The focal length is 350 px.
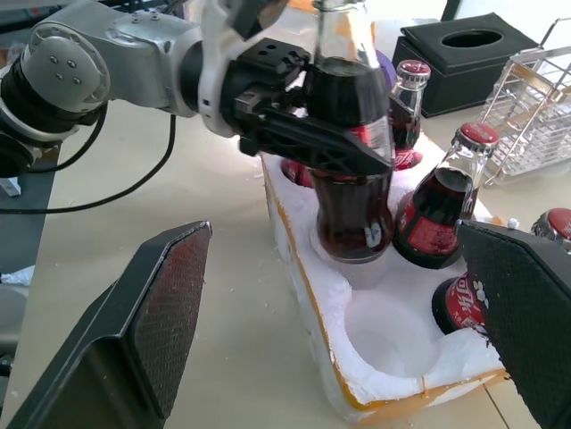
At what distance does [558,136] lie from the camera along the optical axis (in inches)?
17.89

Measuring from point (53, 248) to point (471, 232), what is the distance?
17.18 inches

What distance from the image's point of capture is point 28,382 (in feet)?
1.00

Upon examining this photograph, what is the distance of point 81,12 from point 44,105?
0.07 m

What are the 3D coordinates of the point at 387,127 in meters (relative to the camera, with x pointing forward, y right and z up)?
(0.203, 0.061, 0.050)

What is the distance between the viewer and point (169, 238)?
0.262 feet

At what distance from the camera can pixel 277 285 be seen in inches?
14.47

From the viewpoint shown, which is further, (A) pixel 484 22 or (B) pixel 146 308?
(A) pixel 484 22

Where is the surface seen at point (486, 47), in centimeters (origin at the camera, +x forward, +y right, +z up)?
(54.8, 32.2, 26.2)

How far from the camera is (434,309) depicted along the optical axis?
273 mm

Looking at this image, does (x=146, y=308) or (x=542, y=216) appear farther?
(x=542, y=216)

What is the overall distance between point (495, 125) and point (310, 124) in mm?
393

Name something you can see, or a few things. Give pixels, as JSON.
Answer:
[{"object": "cola bottle", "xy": [351, 214]}]

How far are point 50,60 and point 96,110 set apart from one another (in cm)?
4.8

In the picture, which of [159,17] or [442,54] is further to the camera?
[442,54]

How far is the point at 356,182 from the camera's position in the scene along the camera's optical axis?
21.2 cm

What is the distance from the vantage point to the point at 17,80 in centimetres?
23.0

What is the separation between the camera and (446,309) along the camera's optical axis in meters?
0.26
